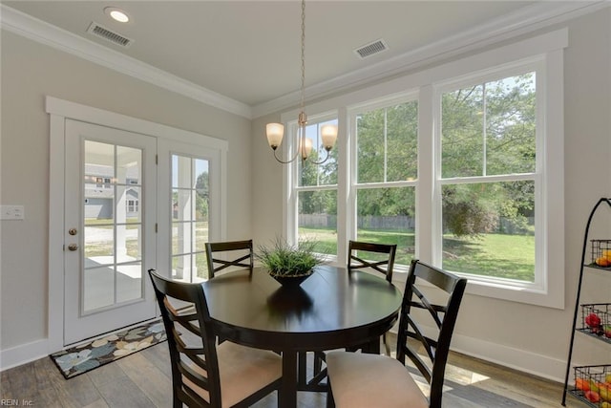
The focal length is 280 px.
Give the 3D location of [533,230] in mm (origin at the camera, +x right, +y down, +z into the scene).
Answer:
(1826, 214, 2211)

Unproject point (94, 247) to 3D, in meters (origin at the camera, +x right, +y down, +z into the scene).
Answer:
(-2.02, 0.42, 2.65)

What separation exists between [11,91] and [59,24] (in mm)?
668

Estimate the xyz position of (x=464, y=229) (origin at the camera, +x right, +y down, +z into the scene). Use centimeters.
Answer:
(145, 24, 252)

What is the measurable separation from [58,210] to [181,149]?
136 cm

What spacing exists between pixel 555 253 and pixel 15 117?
4302 mm

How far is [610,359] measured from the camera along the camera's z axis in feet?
6.15

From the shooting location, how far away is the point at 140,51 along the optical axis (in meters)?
2.66

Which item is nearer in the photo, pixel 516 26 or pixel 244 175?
pixel 516 26

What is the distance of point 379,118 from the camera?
3070mm

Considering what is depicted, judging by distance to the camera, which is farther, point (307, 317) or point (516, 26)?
point (516, 26)

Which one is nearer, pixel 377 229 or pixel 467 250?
pixel 467 250

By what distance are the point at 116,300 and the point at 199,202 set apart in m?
1.37

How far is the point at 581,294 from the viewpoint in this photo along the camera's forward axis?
197 cm

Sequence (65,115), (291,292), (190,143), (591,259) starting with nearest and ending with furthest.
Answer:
(291,292) → (591,259) → (65,115) → (190,143)

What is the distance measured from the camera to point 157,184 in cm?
310

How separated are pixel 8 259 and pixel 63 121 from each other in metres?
1.21

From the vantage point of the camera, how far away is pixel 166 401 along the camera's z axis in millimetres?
1807

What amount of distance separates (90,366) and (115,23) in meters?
2.77

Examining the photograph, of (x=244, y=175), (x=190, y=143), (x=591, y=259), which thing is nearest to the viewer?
(x=591, y=259)

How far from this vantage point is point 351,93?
3160 millimetres

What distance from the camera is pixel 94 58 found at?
8.52ft

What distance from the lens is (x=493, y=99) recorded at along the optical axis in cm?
240
